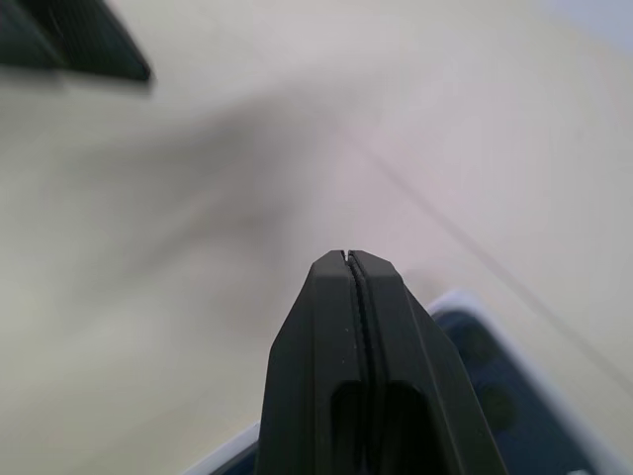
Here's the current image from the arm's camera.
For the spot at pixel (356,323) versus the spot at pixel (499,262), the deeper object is the spot at pixel (499,262).
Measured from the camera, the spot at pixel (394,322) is 66 mm away.
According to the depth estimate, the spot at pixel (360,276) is 78 mm from the camera.
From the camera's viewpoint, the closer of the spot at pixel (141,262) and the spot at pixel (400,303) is the spot at pixel (400,303).
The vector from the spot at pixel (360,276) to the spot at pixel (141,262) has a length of 114 mm.
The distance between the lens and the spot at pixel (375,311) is 68 mm.
